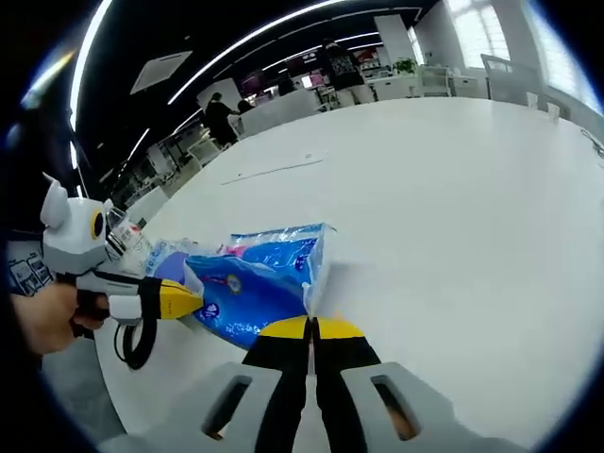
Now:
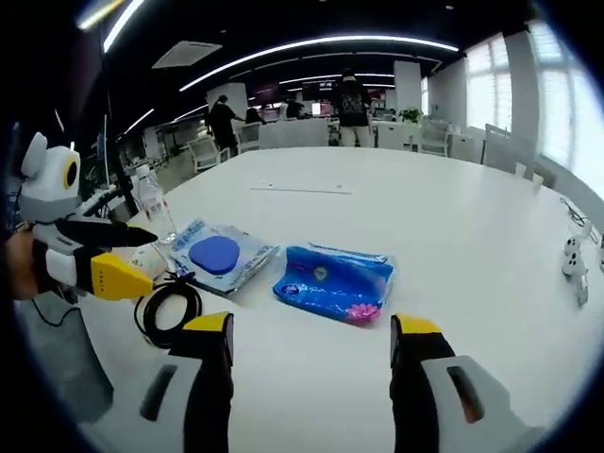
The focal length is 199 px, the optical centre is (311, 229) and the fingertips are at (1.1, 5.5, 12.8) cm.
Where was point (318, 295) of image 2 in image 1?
[239, 312]
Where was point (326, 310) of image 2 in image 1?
[235, 334]
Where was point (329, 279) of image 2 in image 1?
[245, 289]
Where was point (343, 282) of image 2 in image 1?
[259, 290]
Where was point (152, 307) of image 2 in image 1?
[128, 335]
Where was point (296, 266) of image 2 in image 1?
[211, 279]
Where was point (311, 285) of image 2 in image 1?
[230, 300]
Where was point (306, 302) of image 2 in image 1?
[226, 326]
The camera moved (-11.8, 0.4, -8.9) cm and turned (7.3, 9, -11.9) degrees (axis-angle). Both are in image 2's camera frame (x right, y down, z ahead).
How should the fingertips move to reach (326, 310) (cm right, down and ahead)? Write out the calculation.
Same point in image 1: (235, 334)
Lens distortion: too large to triangulate
Estimated depth ~ 20.4 cm
Right of the camera ~ 1.6 cm
Down from the camera ~ 8.8 cm
Offset = (right, down, depth) - fingertips = (1.6, 8.8, 20.4) - (1.1, 5.5, 12.8) = (0.5, 3.3, 7.6) cm
Between the fingers? no
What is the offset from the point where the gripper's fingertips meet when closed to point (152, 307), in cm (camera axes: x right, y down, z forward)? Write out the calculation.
Same point in image 1: (128, 335)
Lens distortion: too large to triangulate
Estimated depth ~ 20.2 cm
Right of the camera ~ -23.0 cm
Down from the camera ~ 11.3 cm
Offset = (right, down, depth) - fingertips = (-23.0, 11.3, 20.2) - (1.1, 5.5, 12.8) = (-24.1, 5.8, 7.4) cm
Between the fingers? no
